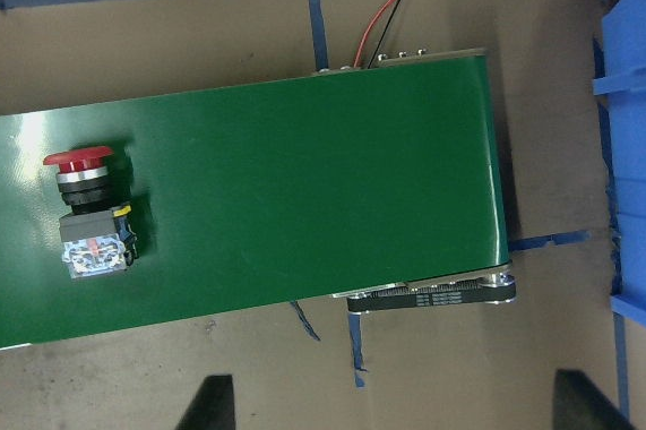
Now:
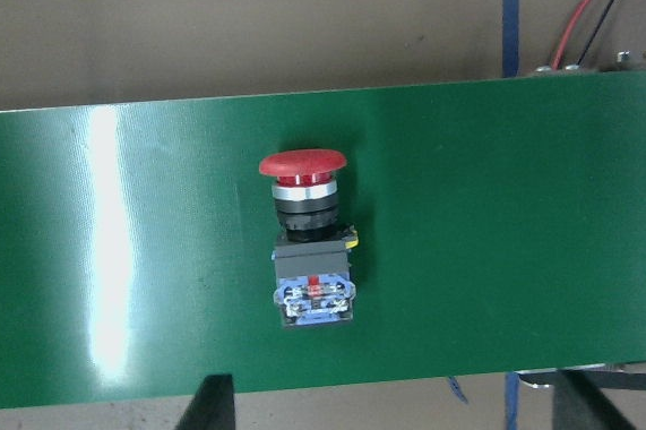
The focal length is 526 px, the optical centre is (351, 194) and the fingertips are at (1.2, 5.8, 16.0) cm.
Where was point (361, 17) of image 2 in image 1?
[202, 42]
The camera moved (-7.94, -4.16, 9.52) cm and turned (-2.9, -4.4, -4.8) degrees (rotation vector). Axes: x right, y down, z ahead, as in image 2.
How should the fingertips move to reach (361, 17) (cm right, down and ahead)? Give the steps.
Same point in image 1: (202, 42)
Lens distortion: small
With the camera's turn undone = (202, 42) rotated by (2.9, 4.4, 4.8) degrees = (257, 5)
Parallax in x = 257 - 361 = -104 px
Pixels from centre = 257 - 351 = -94 px
Depth = (focal length * move right - pixels from centre * move ahead) / parallax = (526 * (-7.94) - (-94) * 9.52) / (-104) = (-4176.44 - (-894.88)) / (-104) = -3281.56 / (-104) = 31.6 cm
Right of the camera = (x - centre x) * depth / focal length = (361 - 351) * 31.6 / 526 = 0.6 cm
Down from the camera = (y - centre y) * depth / focal length = (17 - 194) * 31.6 / 526 = -10.6 cm
Offset = (right, down, depth) - fingertips = (0.6, -10.6, 31.6) - (1.2, 5.8, 16.0) = (-0.6, -16.4, 15.6) cm
Between the fingers? no
